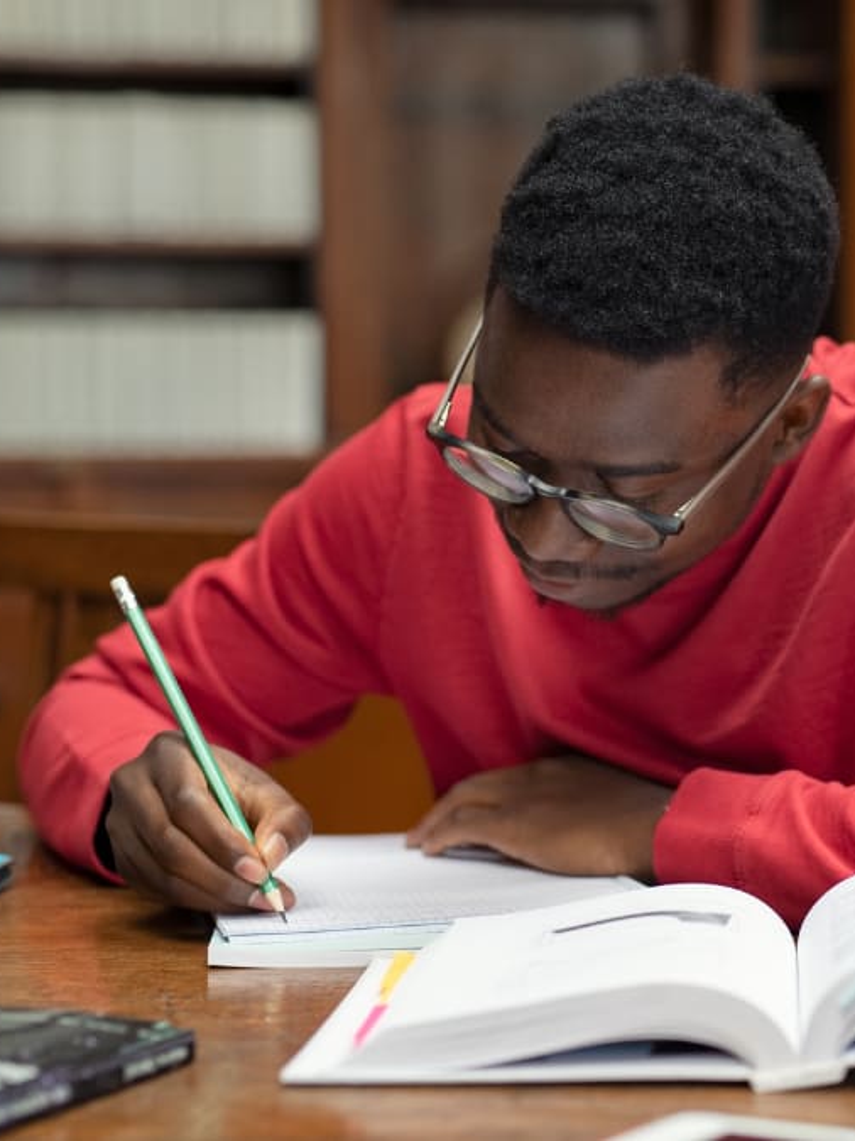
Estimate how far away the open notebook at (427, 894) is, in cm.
113.7
